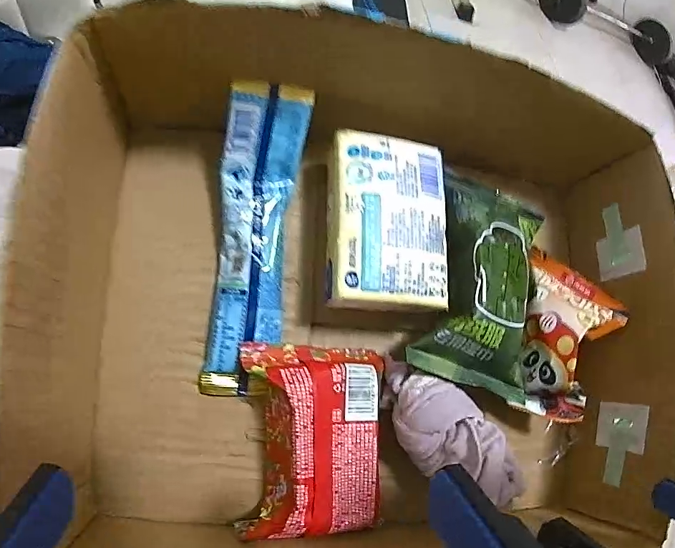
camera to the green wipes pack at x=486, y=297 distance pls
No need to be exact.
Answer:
23 centimeters.
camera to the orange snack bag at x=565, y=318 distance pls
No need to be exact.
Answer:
24 centimeters.
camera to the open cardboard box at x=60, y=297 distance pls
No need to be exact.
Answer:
16 centimeters.
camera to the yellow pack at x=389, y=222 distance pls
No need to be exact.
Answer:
23 centimeters.
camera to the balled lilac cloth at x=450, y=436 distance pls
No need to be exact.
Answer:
21 centimeters.
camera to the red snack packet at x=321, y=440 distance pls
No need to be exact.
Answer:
21 centimeters.
